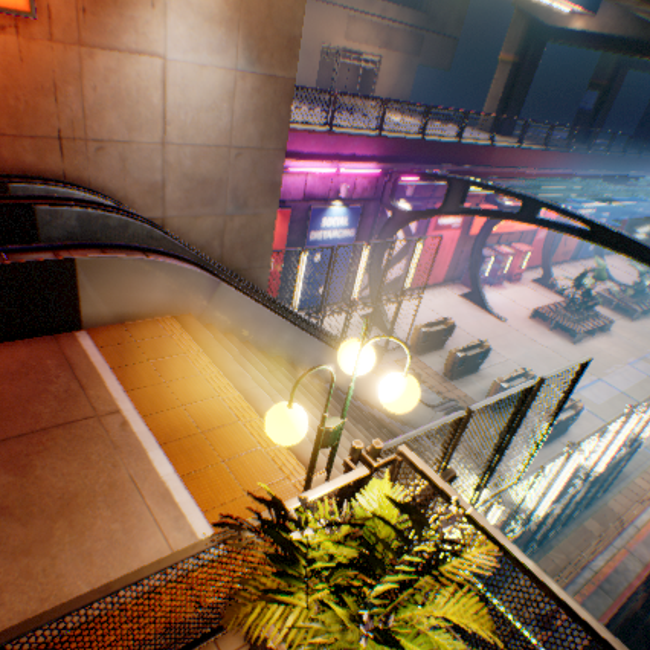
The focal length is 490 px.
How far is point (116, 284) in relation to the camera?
648 cm

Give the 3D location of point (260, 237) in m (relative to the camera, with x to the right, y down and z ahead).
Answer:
(-1.70, -2.20, 13.03)

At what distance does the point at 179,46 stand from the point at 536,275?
27685 millimetres

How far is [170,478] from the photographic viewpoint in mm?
4602

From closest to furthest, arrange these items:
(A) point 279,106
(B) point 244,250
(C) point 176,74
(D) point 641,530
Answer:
1. (C) point 176,74
2. (A) point 279,106
3. (B) point 244,250
4. (D) point 641,530

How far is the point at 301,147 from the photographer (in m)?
17.6

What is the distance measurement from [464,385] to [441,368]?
1.21 m

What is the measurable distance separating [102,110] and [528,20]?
35.3 meters

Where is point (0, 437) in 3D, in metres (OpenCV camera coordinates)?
(-3.16, 1.11, 4.66)

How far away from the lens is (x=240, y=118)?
1121cm

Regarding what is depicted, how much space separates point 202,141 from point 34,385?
7192mm

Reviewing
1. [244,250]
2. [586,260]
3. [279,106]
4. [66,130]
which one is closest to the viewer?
[66,130]

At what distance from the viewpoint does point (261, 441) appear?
5.27 meters

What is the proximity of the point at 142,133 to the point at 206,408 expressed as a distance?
22.6ft

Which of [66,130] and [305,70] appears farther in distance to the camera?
[305,70]

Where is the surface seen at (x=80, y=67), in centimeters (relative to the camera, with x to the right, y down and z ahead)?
(-426, -439, 901)

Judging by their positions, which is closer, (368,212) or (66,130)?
(66,130)

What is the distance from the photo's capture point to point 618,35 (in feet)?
101

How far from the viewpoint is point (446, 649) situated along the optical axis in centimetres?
256

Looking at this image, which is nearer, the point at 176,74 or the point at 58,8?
the point at 58,8

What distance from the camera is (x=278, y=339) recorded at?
8.83 meters

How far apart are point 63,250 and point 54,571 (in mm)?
3981

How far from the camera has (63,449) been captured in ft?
15.3
